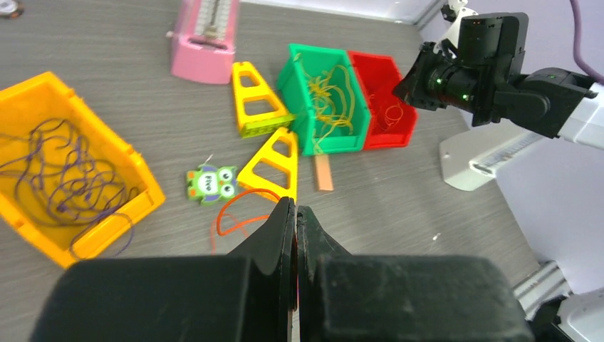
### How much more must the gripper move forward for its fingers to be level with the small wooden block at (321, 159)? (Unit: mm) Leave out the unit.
273

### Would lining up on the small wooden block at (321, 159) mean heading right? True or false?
True

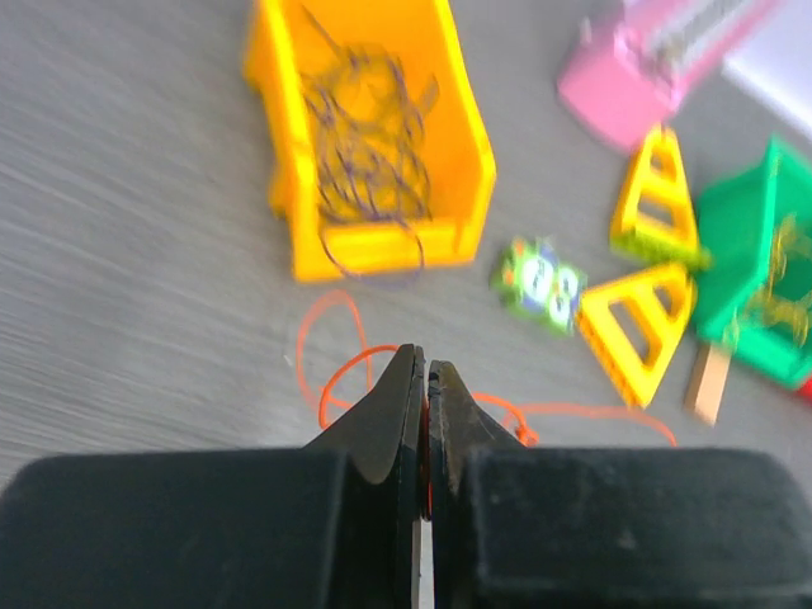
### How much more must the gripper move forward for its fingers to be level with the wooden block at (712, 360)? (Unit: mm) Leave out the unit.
182

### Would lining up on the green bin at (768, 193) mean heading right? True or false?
True

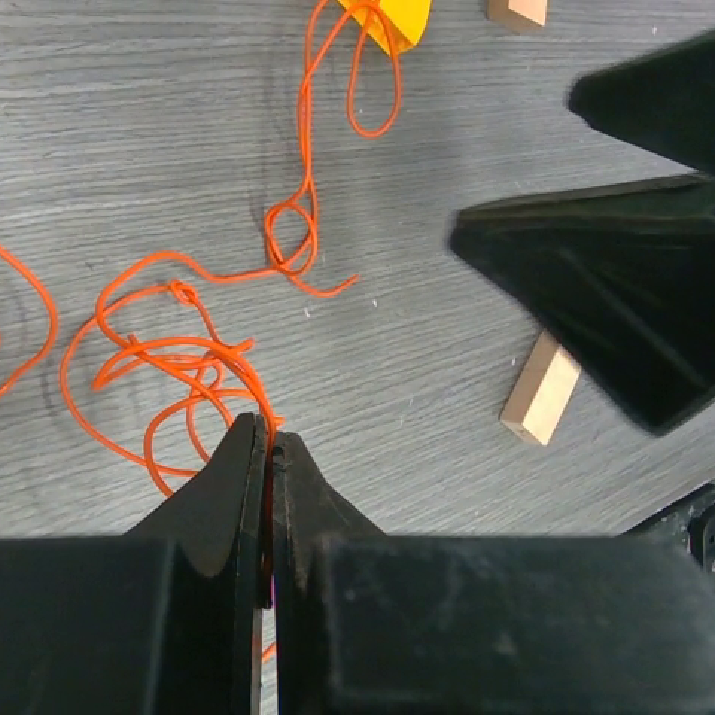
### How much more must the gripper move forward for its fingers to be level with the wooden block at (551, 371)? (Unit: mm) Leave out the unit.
119

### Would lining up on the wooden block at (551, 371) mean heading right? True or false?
True

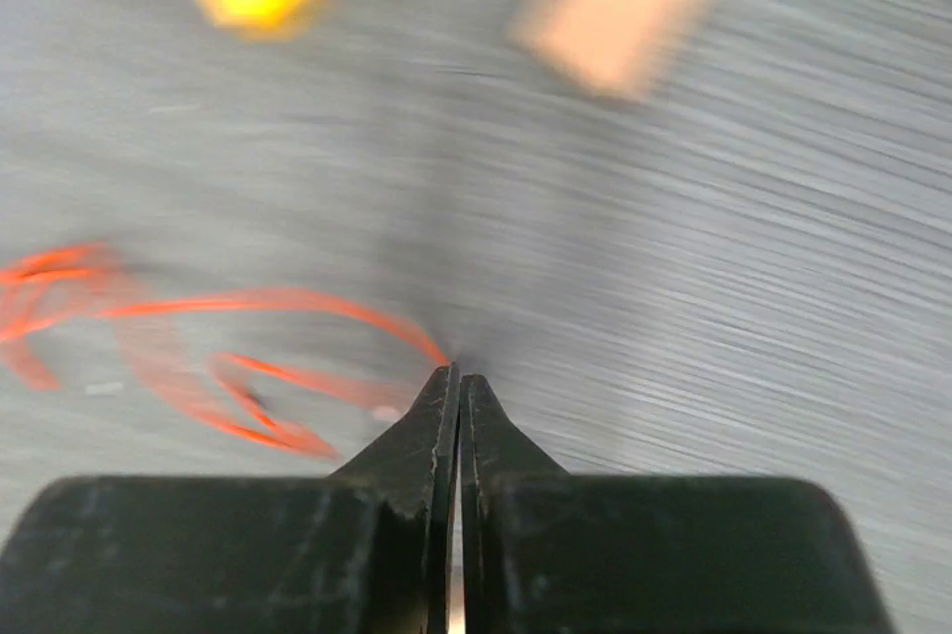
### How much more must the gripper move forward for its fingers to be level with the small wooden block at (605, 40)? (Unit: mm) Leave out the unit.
47

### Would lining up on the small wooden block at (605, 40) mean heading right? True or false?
True

